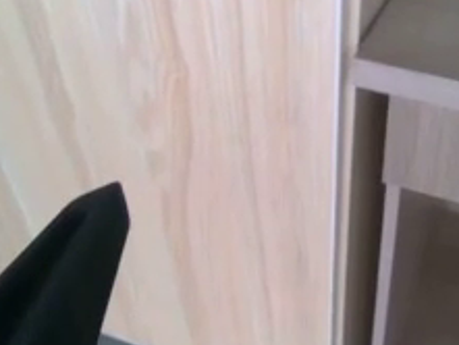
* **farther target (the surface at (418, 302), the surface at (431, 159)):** surface at (418, 302)
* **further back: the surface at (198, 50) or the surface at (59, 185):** surface at (59, 185)
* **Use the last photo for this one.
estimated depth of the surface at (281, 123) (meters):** 0.61
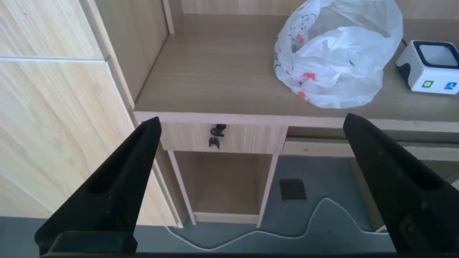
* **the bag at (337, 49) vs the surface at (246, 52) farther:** surface at (246, 52)
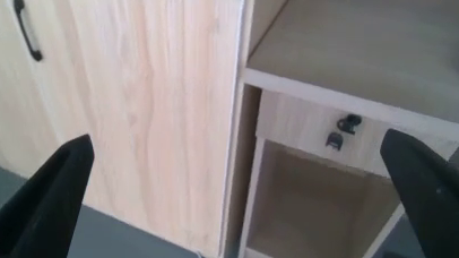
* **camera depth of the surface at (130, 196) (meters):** 0.89
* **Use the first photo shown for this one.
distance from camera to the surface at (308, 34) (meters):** 0.54
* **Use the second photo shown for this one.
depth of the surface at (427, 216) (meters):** 0.07
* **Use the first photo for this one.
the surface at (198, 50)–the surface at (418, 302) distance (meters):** 0.57
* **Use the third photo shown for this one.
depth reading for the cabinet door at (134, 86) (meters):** 0.64
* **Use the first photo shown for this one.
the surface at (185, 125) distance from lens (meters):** 0.67
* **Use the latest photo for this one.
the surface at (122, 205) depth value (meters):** 0.93
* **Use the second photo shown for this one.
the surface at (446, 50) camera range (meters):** 0.50
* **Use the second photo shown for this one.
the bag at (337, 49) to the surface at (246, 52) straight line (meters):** 0.25
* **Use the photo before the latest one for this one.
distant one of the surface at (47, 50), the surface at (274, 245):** surface at (274, 245)
